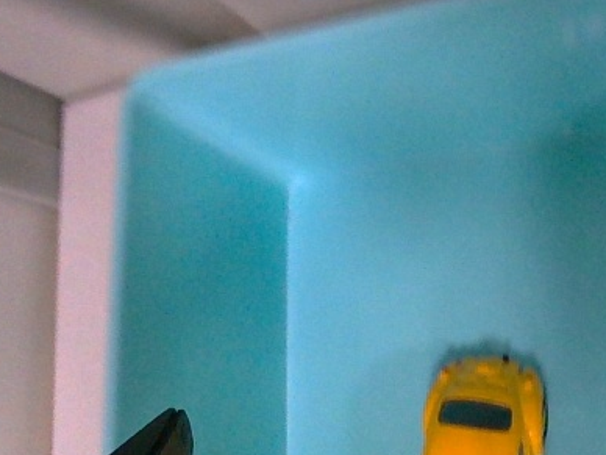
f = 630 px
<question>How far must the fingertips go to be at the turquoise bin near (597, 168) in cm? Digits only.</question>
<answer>18.6</answer>
